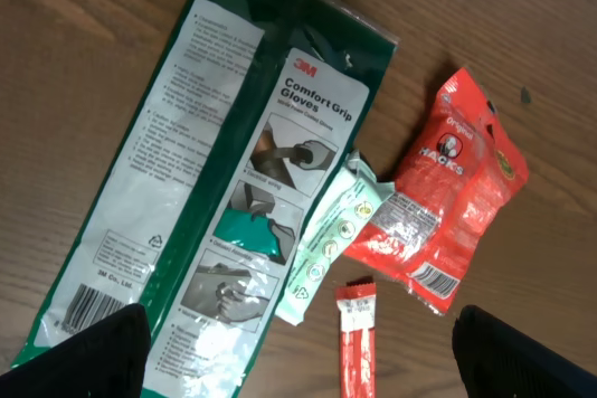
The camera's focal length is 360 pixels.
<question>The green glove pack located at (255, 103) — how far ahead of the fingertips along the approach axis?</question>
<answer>roughly 0.164 metres</answer>
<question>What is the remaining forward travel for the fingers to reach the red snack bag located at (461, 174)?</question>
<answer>roughly 0.172 metres</answer>
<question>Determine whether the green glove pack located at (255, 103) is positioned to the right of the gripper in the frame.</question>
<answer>no</answer>
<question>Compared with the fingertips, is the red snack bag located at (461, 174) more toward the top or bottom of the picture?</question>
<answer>top</answer>
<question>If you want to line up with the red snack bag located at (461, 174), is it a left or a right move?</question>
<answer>right</answer>
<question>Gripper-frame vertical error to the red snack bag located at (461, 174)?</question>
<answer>down by 0.029 metres</answer>
